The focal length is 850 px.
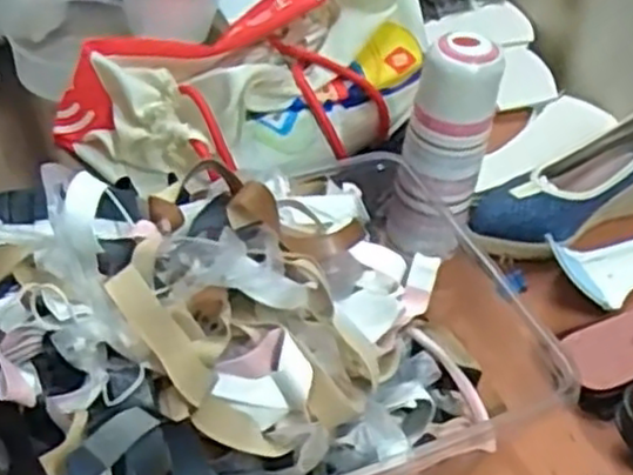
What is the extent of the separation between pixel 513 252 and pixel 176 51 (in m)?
0.356

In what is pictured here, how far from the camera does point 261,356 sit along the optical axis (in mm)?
474

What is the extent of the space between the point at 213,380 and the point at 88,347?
68 millimetres

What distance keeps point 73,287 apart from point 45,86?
1.462 ft

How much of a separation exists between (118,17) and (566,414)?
0.610m

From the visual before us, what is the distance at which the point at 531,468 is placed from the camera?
0.612m

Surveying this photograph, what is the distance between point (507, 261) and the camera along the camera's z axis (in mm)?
742

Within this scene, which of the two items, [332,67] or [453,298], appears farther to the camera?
[332,67]

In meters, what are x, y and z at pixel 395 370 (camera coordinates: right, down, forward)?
(0.050, 0.084, 0.539)

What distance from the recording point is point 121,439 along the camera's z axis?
41.8cm

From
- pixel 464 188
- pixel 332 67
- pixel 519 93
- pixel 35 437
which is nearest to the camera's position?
pixel 35 437

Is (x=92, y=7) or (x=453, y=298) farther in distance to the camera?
(x=92, y=7)

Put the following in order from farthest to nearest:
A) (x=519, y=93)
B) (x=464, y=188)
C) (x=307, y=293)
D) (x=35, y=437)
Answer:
(x=519, y=93) > (x=464, y=188) > (x=307, y=293) > (x=35, y=437)

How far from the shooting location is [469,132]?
2.140 feet

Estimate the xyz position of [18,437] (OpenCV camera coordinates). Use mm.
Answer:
(-156, 104, 439)

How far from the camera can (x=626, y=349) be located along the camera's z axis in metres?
0.664

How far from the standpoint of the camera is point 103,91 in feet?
2.482

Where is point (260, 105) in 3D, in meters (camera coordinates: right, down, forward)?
(-0.049, -0.115, 0.738)

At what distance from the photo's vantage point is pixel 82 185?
1.601ft

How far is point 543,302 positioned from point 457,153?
162mm

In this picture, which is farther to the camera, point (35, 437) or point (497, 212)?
point (497, 212)

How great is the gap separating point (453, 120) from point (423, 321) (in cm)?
16.2

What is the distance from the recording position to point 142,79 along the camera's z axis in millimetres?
748
